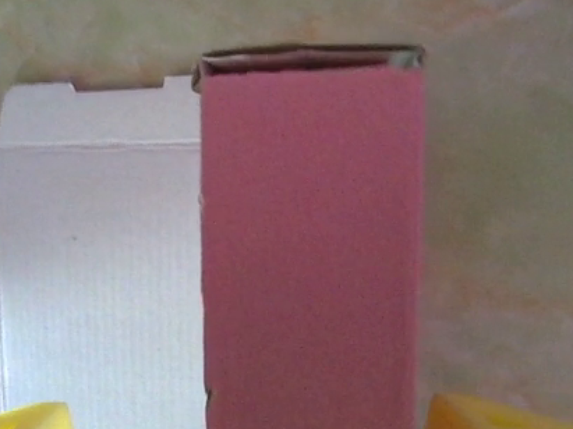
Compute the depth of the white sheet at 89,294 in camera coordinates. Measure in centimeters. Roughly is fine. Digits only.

22

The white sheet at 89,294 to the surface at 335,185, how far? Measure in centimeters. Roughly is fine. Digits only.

18

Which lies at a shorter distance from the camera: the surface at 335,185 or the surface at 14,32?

surface at 335,185

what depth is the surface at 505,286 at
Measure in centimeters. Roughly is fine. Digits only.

19

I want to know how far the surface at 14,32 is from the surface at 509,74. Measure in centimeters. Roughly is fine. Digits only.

19

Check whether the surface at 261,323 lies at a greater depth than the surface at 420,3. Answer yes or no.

No.

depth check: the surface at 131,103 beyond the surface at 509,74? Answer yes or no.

Yes.

